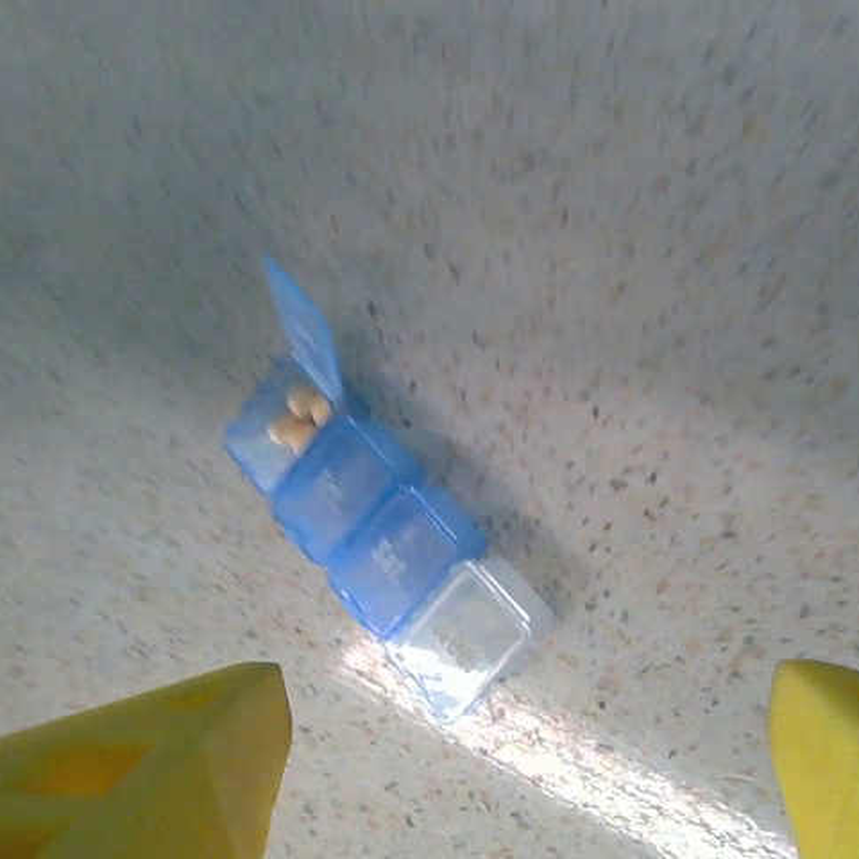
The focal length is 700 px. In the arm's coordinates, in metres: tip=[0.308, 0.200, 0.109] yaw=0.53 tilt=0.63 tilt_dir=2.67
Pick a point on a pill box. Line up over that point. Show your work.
Pill box: pixel (484, 621)
Going straight down, the gripper lands at: (664, 585)
Offset right in the image ≈ -0.044 m
Offset up in the image ≈ -0.009 m
Image right, in the arm's axes = (cos(yaw), sin(yaw)) = (cos(0.53), sin(0.53)) = (0.863, 0.506)
Image up, in the arm's axes = (-sin(yaw), cos(yaw)) = (-0.506, 0.863)
Move = offset right × image right + offset up × image up = -0.044 × (0.863, 0.506) + (-0.009) × (-0.506, 0.863) = (-0.033, -0.030) m
Target = tip + move = (0.308, 0.200) + (-0.033, -0.030) = (0.275, 0.170) m
Length of the move = √((-0.033)² + (-0.030)²) = 0.045 m
Lined up before moving (within 0.02 m)? 0.045 ≥ 0.02, so no
